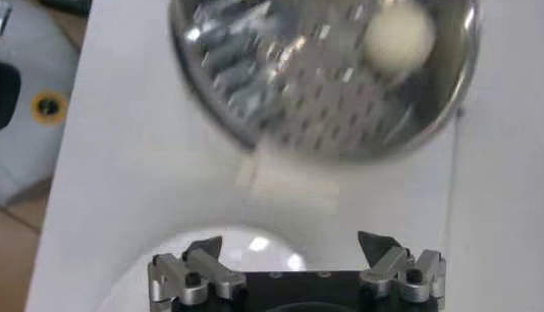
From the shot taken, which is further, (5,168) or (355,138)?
(5,168)

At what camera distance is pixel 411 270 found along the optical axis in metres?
0.158

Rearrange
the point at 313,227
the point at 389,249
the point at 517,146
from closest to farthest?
the point at 389,249, the point at 313,227, the point at 517,146

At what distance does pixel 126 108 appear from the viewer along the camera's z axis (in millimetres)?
443

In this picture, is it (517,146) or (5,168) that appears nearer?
(517,146)

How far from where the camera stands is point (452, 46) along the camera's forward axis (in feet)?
1.129

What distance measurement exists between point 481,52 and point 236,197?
478 mm

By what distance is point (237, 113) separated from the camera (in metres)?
0.327

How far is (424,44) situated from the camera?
0.350m

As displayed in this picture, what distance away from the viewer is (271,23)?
344mm

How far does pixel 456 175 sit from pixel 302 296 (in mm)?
499

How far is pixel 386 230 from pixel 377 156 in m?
0.238

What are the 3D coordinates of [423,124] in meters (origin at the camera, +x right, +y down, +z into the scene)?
(0.147, -0.031, 0.326)

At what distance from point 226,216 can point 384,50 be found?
288 millimetres

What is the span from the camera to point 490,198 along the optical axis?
54.7 cm

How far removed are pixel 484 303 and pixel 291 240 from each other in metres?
0.327

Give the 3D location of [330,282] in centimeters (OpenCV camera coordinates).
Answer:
(2.7, 5.9, 15.5)

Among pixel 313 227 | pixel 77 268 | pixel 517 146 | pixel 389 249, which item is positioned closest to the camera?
pixel 389 249

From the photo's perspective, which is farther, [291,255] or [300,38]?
[291,255]

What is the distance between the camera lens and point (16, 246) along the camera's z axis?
110.4 centimetres

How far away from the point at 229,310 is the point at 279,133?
0.219m

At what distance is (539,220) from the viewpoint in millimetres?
558

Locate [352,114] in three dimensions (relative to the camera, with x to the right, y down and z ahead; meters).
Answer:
(0.087, -0.045, 0.363)
